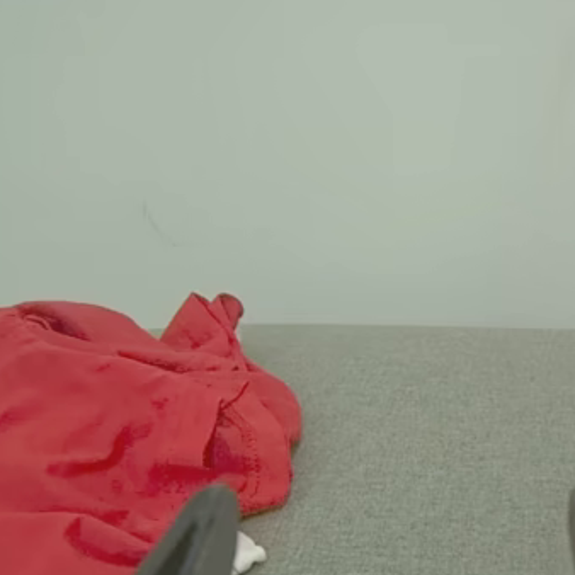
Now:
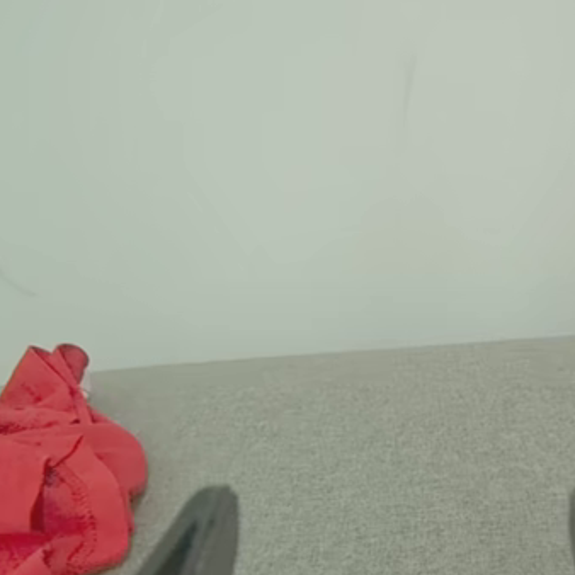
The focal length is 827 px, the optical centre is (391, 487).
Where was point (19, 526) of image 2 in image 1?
[193, 461]
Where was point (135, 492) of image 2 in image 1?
[293, 440]
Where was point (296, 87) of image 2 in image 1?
[461, 59]
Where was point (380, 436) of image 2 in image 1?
[531, 412]
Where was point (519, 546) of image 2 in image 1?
out of view
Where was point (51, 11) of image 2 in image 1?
out of view
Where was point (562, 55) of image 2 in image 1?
out of view
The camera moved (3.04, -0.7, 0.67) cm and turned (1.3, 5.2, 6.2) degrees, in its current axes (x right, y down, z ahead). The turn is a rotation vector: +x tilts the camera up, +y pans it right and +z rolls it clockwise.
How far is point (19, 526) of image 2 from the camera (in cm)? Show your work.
Match in image 1: (193, 461)
Lens distortion: small
Without the rotation = (193, 461) rotated by (-1.3, -5.2, -6.2) degrees = (111, 506)
Disparity in x = 111 − 19 = 92 px
Pixels from centre = 111 − 391 = -280 px
Depth = (focal length × move right − pixels from centre × move ahead) / disparity = (827 × 3.04 − (-280) × 0.67) / 92 = (2514.08 − (-187.6)) / 92 = 2701.68 / 92 = 29.4 cm
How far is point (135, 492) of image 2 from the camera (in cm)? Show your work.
Match in image 1: (293, 440)
Lens distortion: small
Without the rotation = (293, 440) rotated by (-1.3, -5.2, -6.2) degrees = (213, 473)
Disparity in x = 213 − 135 = 78 px
Pixels from centre = 213 − 391 = -178 px
Depth = (focal length × move right − pixels from centre × move ahead) / disparity = (827 × 3.04 − (-178) × 0.67) / 78 = (2514.08 − (-119.26)) / 78 = 2633.34 / 78 = 33.8 cm
